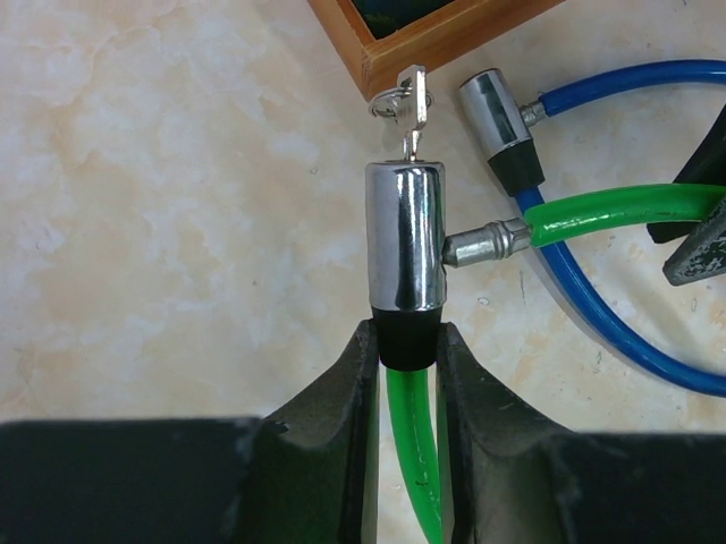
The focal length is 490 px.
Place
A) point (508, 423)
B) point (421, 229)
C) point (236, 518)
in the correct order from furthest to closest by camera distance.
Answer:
1. point (421, 229)
2. point (508, 423)
3. point (236, 518)

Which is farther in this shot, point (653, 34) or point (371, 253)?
point (653, 34)

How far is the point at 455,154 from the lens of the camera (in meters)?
0.25

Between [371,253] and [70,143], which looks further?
[70,143]

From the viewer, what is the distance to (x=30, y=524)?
32 mm

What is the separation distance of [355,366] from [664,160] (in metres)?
0.23

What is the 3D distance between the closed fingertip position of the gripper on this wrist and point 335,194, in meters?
0.12

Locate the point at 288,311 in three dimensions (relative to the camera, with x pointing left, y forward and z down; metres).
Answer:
(0.036, 0.249, 0.019)

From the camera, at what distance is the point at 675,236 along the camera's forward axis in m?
0.16

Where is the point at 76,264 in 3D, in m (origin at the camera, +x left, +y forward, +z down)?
(0.138, 0.251, -0.004)

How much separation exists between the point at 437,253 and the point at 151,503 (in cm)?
10.6

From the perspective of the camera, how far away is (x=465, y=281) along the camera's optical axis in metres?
0.25

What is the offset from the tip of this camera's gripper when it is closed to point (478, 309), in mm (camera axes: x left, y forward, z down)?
(-45, 99, 0)

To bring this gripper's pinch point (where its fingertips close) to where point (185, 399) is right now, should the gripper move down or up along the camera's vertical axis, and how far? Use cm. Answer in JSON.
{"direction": "down", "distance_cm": 4.3}

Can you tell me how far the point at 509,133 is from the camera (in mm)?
229

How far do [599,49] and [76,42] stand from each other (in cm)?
27.1

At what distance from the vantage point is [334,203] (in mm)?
252

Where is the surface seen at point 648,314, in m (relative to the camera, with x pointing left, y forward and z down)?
(-0.152, 0.247, 0.023)

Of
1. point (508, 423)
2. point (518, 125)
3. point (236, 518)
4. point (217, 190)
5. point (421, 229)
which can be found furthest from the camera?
point (217, 190)

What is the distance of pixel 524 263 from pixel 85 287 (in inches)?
8.60

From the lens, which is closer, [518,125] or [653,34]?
[518,125]

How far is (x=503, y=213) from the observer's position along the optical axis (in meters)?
0.25

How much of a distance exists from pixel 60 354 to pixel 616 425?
0.28m

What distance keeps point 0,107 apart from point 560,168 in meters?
0.28

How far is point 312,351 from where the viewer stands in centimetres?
24.8

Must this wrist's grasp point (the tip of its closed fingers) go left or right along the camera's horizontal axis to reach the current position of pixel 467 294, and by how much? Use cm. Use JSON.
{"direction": "right", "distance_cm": 3.9}

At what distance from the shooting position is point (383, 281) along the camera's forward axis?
133 millimetres
